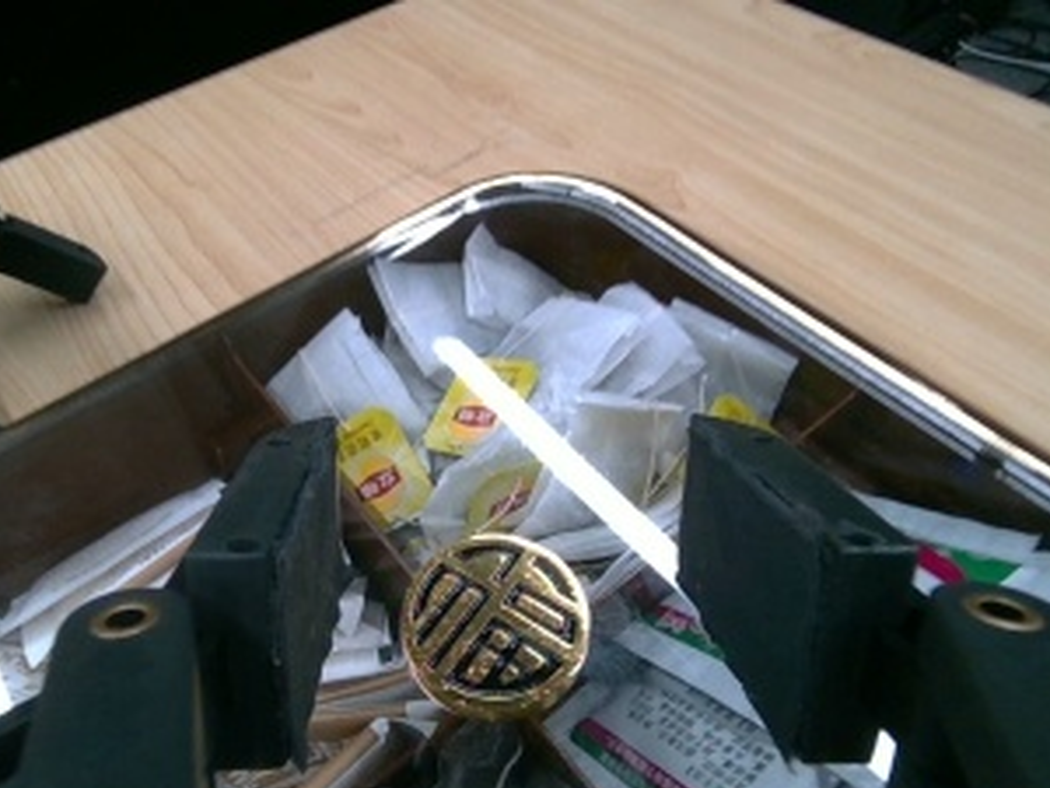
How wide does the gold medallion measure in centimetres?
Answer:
3.2 centimetres
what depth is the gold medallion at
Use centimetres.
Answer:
13.4 centimetres
